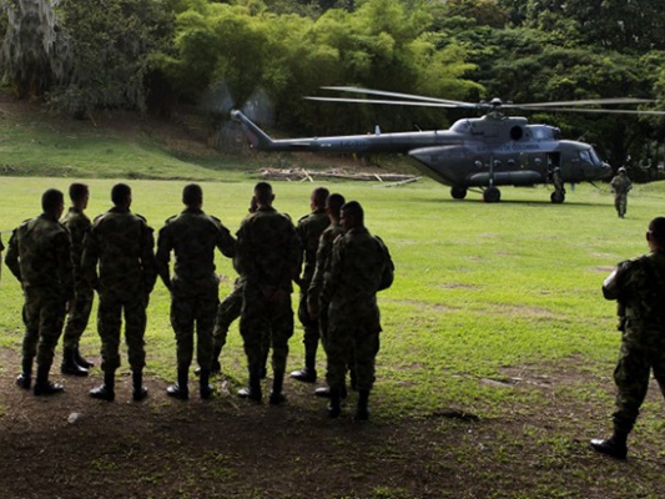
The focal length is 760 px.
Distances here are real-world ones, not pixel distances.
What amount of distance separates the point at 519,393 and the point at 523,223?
38.6ft

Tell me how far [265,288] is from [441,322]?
3.03 meters

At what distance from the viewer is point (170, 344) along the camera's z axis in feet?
22.3

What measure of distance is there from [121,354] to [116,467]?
7.60 ft

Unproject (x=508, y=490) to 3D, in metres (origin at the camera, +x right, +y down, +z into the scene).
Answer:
(0.96, 1.31, 4.10)

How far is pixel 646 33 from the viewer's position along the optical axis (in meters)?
49.1

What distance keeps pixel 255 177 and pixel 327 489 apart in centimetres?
3045

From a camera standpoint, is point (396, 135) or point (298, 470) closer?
point (298, 470)

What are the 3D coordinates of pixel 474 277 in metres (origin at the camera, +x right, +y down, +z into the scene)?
(1.97, 0.39, 10.46)

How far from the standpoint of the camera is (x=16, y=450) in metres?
4.45

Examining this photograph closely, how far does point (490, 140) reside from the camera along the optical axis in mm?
22695

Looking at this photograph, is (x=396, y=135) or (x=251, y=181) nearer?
(x=396, y=135)

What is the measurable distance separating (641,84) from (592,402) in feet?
141

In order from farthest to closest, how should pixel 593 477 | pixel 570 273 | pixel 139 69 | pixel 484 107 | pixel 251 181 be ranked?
pixel 139 69, pixel 251 181, pixel 484 107, pixel 570 273, pixel 593 477

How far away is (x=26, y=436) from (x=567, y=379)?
13.2ft

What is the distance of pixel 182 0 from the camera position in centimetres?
4442

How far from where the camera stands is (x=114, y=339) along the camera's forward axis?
525cm

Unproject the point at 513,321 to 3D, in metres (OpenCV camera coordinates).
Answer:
(1.92, 0.76, 8.00)

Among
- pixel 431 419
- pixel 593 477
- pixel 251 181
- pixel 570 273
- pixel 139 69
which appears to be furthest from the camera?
pixel 139 69

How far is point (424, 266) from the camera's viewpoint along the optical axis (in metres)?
11.2

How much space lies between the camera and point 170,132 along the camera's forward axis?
144 ft

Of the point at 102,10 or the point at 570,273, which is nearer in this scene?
the point at 570,273

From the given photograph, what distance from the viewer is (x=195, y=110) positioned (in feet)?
155
